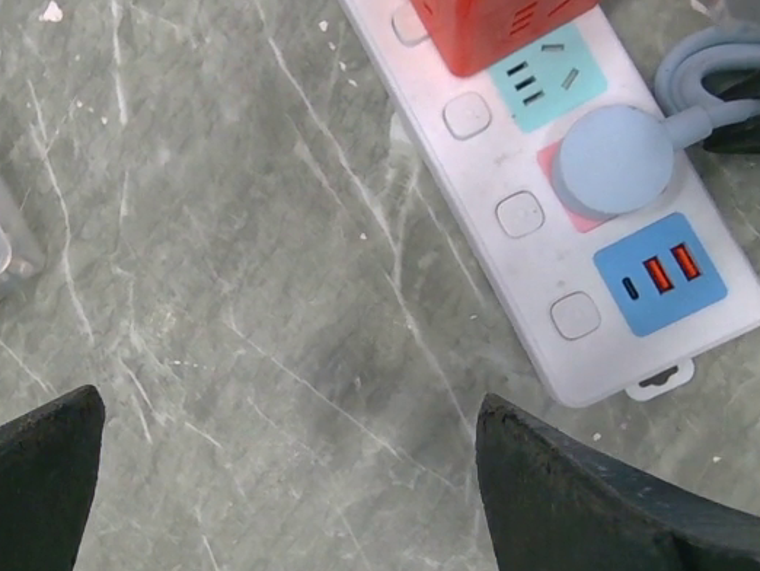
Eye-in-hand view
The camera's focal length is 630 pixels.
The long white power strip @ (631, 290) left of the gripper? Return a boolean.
False
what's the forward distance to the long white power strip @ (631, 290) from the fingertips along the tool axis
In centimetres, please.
7.2 centimetres.
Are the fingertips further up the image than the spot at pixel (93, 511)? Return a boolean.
True.
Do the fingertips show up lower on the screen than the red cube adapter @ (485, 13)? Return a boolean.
True.
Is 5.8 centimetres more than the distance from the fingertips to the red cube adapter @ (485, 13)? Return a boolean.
False
